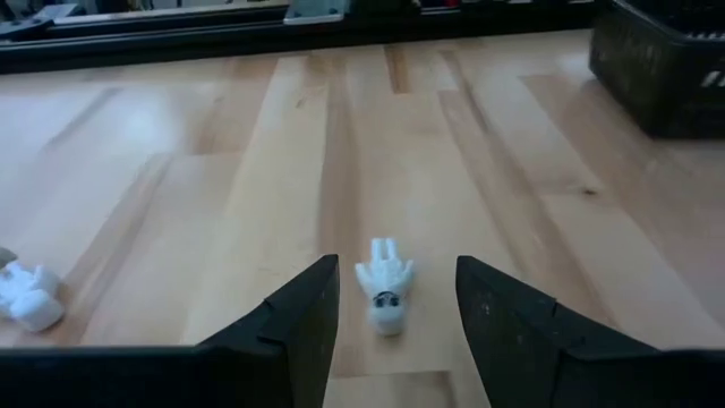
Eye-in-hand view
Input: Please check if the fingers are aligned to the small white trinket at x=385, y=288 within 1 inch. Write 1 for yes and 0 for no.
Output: 1
